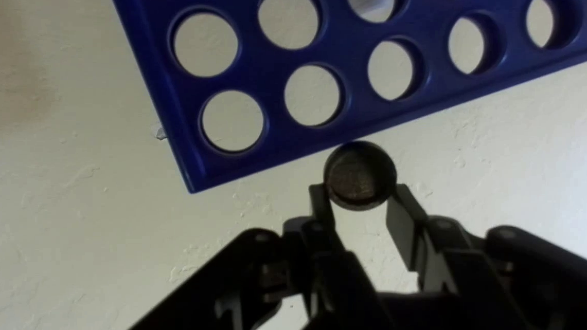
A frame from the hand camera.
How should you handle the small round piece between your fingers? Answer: Grip it gently but firmly by its edges so that it doesn't slip or tip.
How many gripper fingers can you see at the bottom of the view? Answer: Two fingers.
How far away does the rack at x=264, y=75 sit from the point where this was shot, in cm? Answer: 14.7 cm
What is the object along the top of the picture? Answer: It is a blue panel with rows of round holes in it, like a rack or game grid.
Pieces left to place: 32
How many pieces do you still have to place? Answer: I still have 32 pieces to place.
